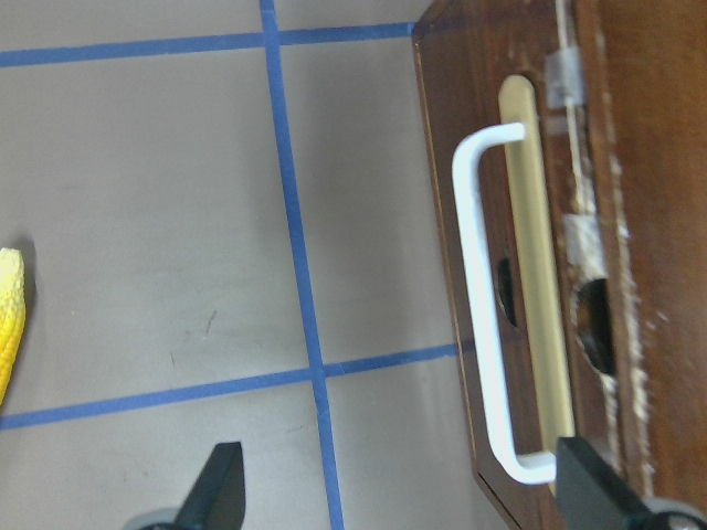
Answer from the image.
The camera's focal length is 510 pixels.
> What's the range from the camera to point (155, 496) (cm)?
38
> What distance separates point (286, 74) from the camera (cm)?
37
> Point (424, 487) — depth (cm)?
41
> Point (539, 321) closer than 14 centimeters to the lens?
no
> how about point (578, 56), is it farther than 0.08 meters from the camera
yes
